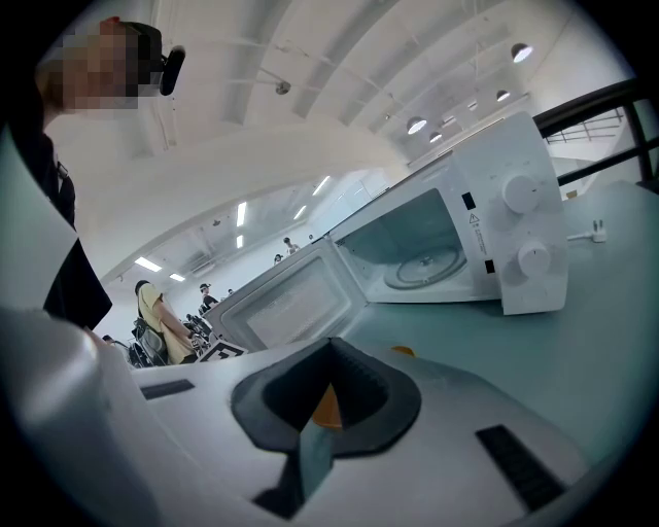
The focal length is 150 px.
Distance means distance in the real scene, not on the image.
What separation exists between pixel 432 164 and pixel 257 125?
3.446 m

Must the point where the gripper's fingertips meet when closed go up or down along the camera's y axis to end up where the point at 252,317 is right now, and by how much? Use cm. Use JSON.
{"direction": "down", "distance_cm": 7.2}

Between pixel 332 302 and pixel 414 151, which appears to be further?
pixel 414 151

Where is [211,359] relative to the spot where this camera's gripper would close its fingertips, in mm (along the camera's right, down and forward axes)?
(-171, 91, 66)

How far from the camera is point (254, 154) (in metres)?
2.060

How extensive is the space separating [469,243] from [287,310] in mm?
381

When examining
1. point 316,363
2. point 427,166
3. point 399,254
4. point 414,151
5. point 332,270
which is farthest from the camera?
point 414,151

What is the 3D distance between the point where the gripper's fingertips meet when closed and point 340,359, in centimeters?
2.2

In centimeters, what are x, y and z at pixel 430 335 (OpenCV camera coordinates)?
(17.9, 13.2, 24.0)

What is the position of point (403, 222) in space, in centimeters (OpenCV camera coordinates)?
(23.4, -13.1, 48.0)

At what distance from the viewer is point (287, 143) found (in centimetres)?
244.5

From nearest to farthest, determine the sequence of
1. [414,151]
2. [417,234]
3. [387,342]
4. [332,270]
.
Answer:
[387,342], [332,270], [417,234], [414,151]

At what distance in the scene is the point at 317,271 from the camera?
402 mm

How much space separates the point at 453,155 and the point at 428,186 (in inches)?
2.20

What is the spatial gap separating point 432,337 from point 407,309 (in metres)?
0.114

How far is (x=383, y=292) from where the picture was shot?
1.290ft

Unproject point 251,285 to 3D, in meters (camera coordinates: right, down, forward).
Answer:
(-0.178, 0.052, 0.321)

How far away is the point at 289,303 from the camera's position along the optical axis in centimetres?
36.2

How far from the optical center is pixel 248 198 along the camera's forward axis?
2041 mm

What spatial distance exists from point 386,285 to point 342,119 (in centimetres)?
496.7

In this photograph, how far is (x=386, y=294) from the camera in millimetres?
381

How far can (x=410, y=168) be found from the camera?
4.993 metres

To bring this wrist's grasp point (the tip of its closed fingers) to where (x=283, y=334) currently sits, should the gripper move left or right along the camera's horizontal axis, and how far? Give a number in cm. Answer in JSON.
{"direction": "left", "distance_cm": 11.0}

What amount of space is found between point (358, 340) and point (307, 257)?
0.779ft

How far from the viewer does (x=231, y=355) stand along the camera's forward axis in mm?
191

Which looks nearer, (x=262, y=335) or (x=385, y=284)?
(x=262, y=335)

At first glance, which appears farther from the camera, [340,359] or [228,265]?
[228,265]
